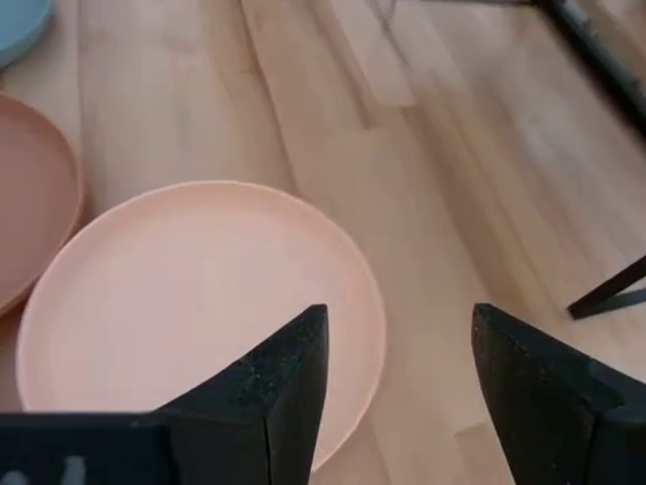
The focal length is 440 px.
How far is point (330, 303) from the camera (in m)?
0.279
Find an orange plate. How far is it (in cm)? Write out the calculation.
Position in the image: (193, 270)
Edge pixels: (41, 277), (383, 346)
Span in the image = √((383 - 41)² + (346 - 277)²) = 349 px
Physical span ≈ 19.2 cm
Depth = focal length × physical span / span in the image = 440 × 19.2 / 349 = 24.2 cm
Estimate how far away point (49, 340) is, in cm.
22.6
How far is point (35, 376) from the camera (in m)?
0.216
